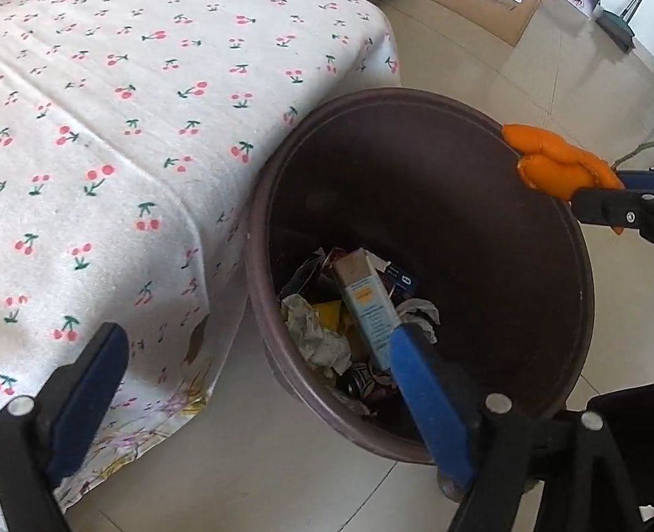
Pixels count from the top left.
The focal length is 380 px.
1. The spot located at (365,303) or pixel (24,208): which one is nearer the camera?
pixel (24,208)
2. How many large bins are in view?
One
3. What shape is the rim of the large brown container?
Round
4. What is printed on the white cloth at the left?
Small red cherries with green leaves
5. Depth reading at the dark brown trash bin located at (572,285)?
24.6 cm
